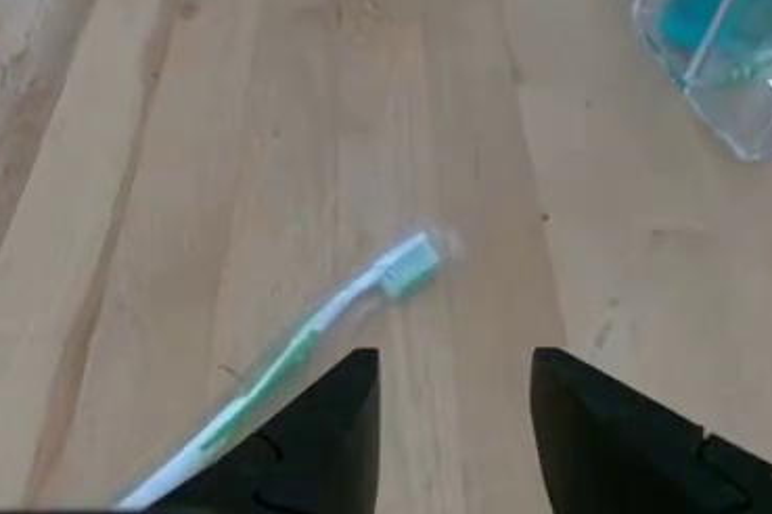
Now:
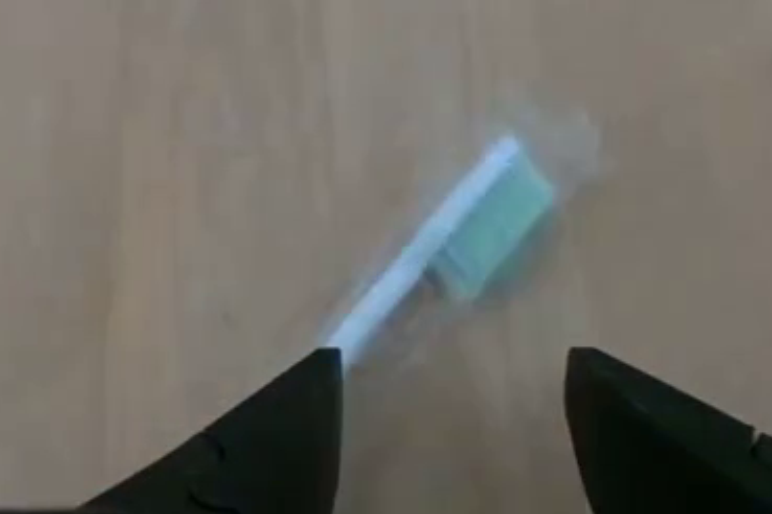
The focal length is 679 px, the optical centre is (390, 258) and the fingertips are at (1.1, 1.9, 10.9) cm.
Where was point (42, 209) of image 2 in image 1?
[191, 228]
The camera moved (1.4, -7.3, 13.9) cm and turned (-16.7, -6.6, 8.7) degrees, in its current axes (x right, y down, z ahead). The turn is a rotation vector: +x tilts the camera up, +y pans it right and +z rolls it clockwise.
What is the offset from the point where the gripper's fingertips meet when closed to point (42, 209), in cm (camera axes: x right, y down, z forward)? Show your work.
Same point in image 1: (191, 228)
Lens distortion: small
Without the rotation = (191, 228) rotated by (16.7, 6.6, -8.7) degrees = (248, 52)
Disparity in x = 248 - 42 = 206 px
Pixels from centre = 248 - 390 = -142 px
Depth = (focal length · move right - pixels from centre · move ahead) / disparity = (679 · 1.4 - (-142) · 13.9) / 206 = (950.6 - (-1973.8)) / 206 = 2924.4 / 206 = 14.2 cm
Right of the camera = (x - centre x) · depth / focal length = (42 - 390) · 14.2 / 679 = -7.3 cm
Down from the camera = (y - centre y) · depth / focal length = (209 - 258) · 14.2 / 679 = -1.0 cm
Offset = (right, down, depth) - fingertips = (-7.3, -1.0, 14.2) - (1.1, 1.9, 10.9) = (-8.4, -2.9, 3.3) cm
Would the fingertips close on that exact spot? no
